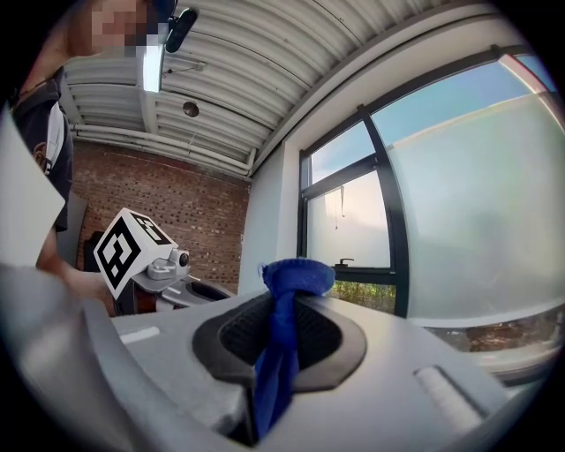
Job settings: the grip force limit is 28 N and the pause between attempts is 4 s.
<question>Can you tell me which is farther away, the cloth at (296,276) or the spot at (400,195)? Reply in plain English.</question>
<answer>The farther one is the spot at (400,195).</answer>
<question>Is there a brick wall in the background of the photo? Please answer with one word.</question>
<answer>Yes</answer>
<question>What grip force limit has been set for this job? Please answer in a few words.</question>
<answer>28 N</answer>
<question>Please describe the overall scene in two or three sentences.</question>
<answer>A wide-angle view from a gripper shows a knotted blue item, which appears to be fabric, in front of its grey and black body. A person stands at the left near a white cube bearing black-and-white markers, which is attached to another device. The room has a brick wall, a corrugated ceiling and large dark-framed windows.</answer>
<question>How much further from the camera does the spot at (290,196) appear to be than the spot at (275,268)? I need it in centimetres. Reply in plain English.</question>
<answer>The spot at (290,196) is 136.4 cm farther back.</answer>
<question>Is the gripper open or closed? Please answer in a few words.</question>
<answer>It appears to be closed.</answer>
